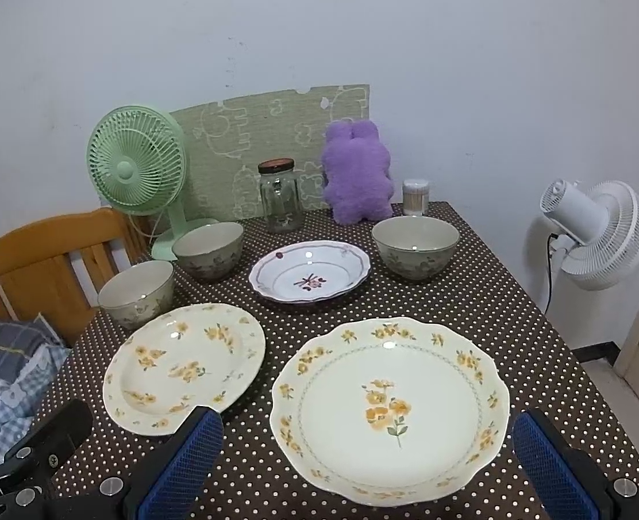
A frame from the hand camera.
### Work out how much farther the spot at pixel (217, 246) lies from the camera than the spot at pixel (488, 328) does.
That's about 0.216m.

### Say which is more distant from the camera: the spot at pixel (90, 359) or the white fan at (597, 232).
The white fan at (597, 232) is the farther one.

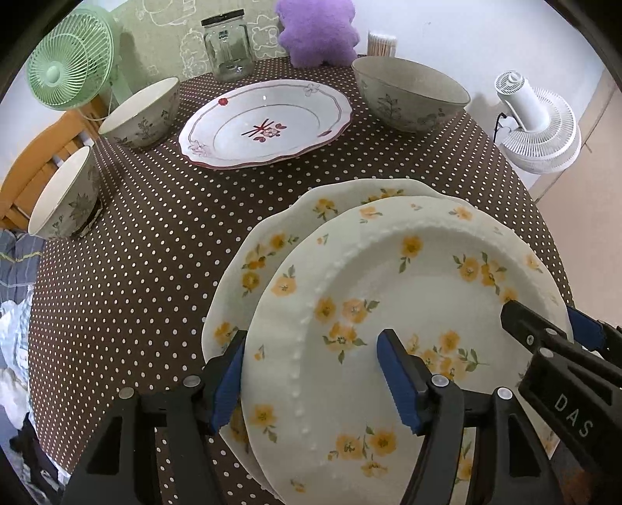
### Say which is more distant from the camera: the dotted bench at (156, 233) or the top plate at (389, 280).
The dotted bench is the farther one.

